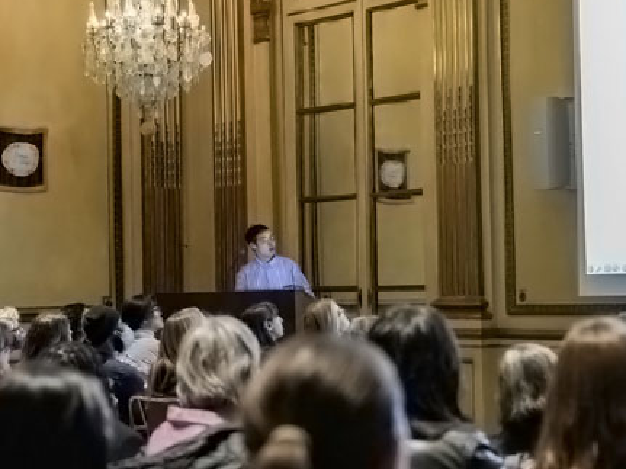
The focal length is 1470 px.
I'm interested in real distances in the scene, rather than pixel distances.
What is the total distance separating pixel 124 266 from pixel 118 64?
9.12ft

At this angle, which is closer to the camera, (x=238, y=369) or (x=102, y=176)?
(x=238, y=369)

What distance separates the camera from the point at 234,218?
34.0 ft

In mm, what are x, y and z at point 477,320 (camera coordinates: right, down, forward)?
(975, 510, 8766)

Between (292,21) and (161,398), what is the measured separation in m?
5.98

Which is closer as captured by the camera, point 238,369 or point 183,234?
point 238,369

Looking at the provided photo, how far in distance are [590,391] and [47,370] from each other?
847 millimetres

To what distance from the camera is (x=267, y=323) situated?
21.9 feet

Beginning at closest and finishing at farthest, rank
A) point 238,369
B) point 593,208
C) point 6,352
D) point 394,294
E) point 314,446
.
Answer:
point 314,446, point 238,369, point 6,352, point 593,208, point 394,294

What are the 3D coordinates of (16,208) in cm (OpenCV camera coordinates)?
(-211, -19, 1042)

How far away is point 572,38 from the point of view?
27.2 ft

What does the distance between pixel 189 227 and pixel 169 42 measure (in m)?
2.46

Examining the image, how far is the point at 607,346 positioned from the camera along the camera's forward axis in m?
2.31

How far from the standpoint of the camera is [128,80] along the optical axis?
8419 mm

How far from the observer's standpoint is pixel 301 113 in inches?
404

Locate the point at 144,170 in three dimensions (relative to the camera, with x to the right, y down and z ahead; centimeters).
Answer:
(-125, -47, 1084)

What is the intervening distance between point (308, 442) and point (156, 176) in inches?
361

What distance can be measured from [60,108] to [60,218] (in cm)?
80

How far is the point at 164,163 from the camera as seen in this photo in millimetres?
10665

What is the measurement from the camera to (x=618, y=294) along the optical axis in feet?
25.8

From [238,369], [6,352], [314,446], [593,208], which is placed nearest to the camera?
[314,446]

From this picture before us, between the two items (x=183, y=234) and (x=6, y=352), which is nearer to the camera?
(x=6, y=352)

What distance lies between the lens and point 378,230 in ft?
32.6
